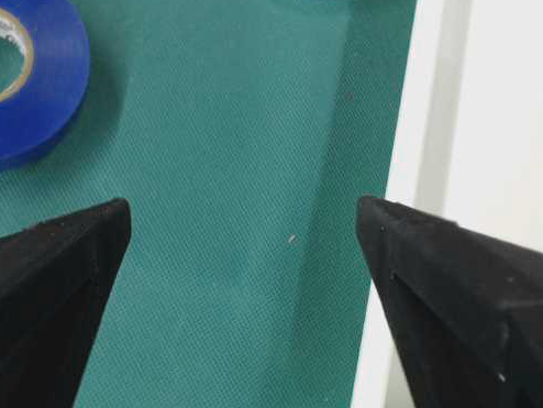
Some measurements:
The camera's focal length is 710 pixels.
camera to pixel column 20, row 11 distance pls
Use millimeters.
The camera is 243 mm from pixel column 20, row 11.
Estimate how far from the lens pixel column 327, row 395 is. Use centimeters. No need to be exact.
Maybe 27 cm.
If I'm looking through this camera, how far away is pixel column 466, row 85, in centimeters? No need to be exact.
31 cm, roughly.
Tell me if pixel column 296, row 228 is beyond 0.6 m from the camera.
no
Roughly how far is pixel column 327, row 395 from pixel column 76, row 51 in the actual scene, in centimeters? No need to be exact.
Roughly 15 cm.
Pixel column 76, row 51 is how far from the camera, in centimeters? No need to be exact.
I'd estimate 25 cm.
